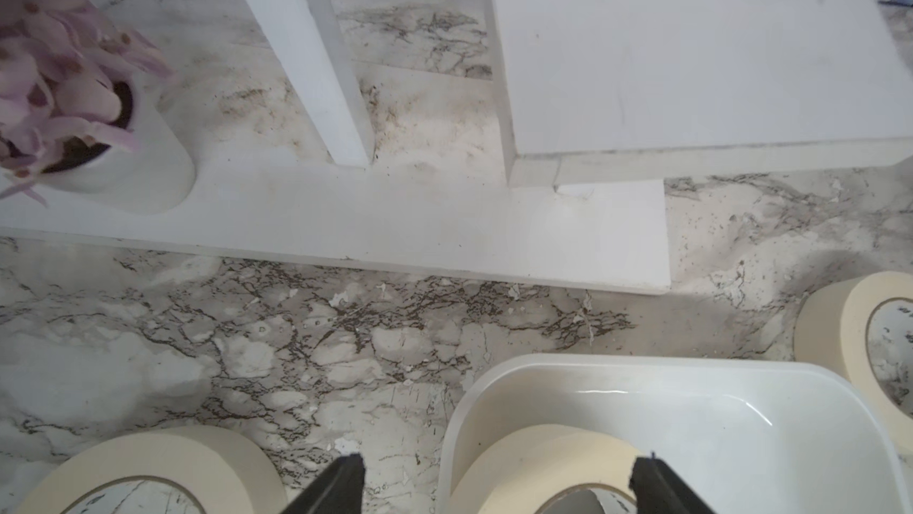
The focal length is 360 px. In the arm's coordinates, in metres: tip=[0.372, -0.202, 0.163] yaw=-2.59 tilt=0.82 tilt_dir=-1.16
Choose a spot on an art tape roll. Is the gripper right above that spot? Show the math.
Art tape roll: pixel (879, 343)
Going straight down, the gripper lands at: (470, 442)
Gap right in the picture ≈ 0.315 m
Gap up in the picture ≈ 0.058 m
Picture right, in the arm's axes = (cos(yaw), sin(yaw)) = (cos(-2.59), sin(-2.59)) = (-0.852, -0.524)
Picture up, in the arm's axes = (-sin(yaw), cos(yaw)) = (0.524, -0.852)
Move = gap right · picture right + gap up · picture up = 0.315 · (-0.852, -0.524) + 0.058 · (0.524, -0.852) = (-0.238, -0.214) m
Goal = tip + move = (0.372, -0.202) + (-0.238, -0.214) = (0.134, -0.416) m
Distance to move = √((-0.238)² + (-0.214)²) = 0.320 m
Lined up (within 0.02 m)? 0.320 ≥ 0.02, so no
